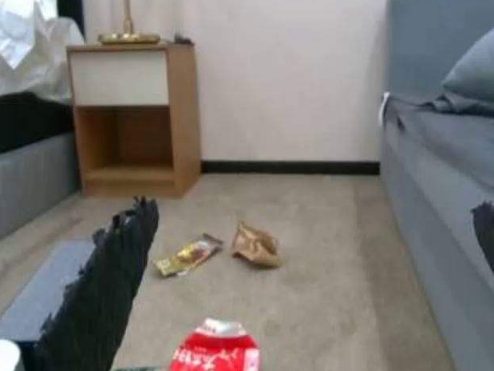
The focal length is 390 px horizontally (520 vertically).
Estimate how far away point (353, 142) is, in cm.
172.5
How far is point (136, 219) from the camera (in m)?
0.102
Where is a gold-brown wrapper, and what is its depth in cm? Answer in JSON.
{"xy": [254, 244], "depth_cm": 103.3}
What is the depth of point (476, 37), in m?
1.452
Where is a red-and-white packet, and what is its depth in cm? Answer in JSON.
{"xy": [217, 362], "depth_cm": 66.9}
